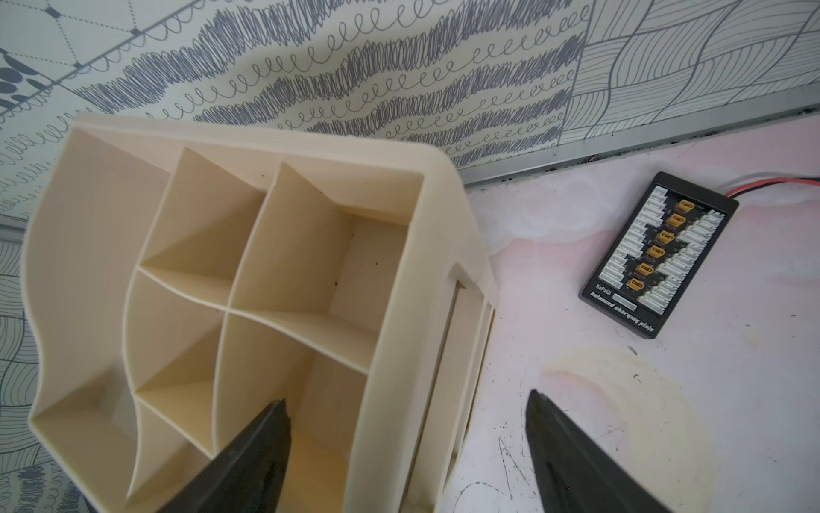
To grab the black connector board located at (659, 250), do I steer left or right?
Pretty sure it's right.

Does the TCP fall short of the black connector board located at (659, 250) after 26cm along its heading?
Nope.

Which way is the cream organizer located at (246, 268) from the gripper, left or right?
Left, judging by the image.

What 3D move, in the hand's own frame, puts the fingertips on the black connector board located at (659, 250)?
The gripper should go 9.4in to the right, 1.3in down and 7.2in forward.

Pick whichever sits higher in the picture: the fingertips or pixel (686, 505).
In the picture, the fingertips appear higher than pixel (686, 505).

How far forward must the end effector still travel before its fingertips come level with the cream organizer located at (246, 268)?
0.7in.

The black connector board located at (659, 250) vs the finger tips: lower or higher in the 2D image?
The black connector board located at (659, 250) is higher in the 2D image.

